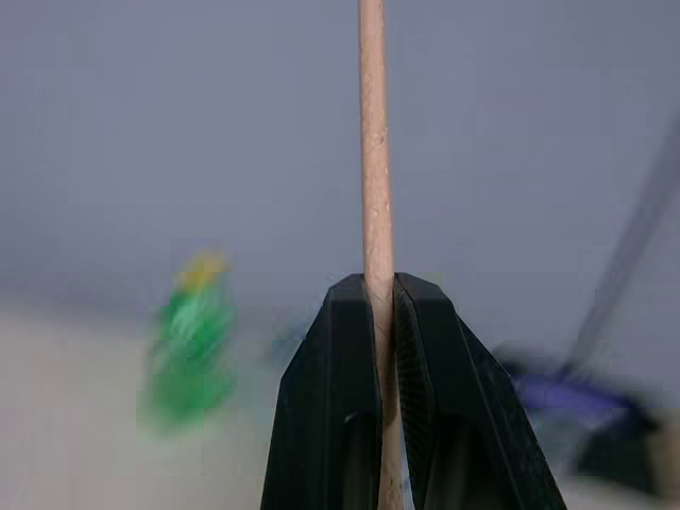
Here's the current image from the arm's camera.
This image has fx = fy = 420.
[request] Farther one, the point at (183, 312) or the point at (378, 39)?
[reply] the point at (183, 312)
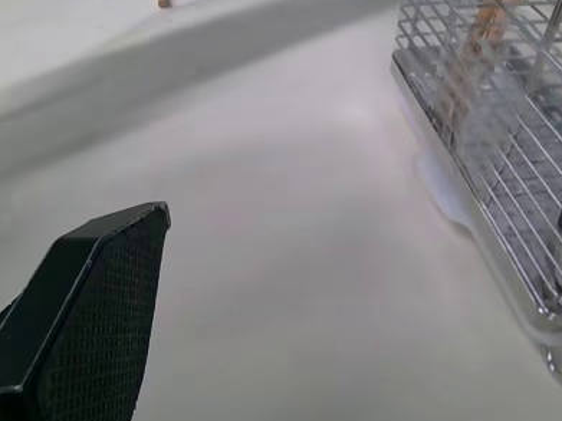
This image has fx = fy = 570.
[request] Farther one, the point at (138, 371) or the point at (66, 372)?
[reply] the point at (138, 371)
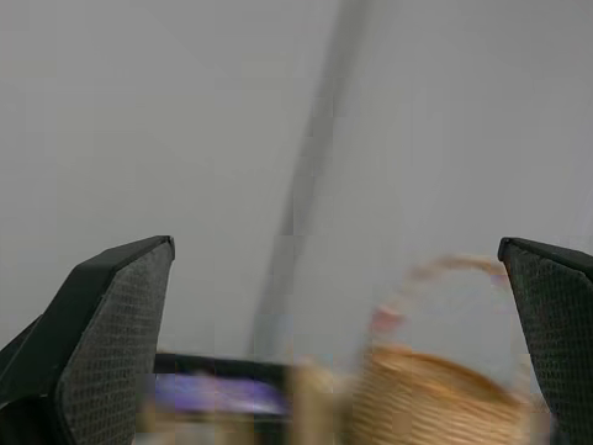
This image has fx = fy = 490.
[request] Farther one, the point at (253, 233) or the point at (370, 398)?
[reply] the point at (253, 233)
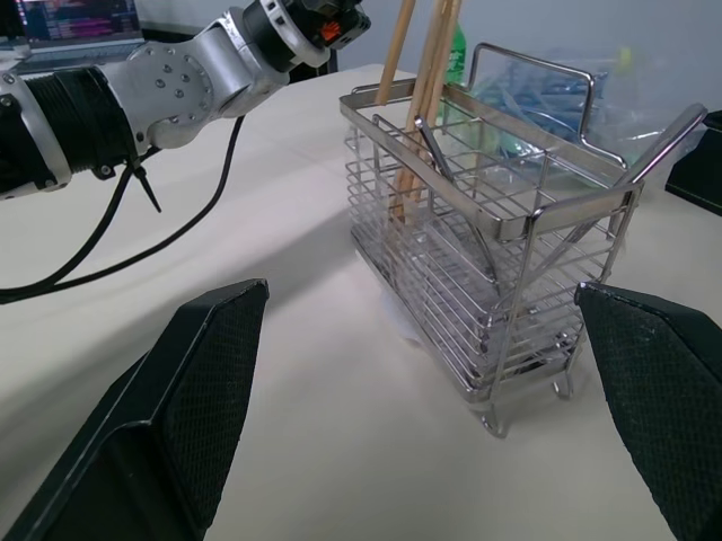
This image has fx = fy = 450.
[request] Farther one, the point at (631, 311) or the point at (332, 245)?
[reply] the point at (332, 245)
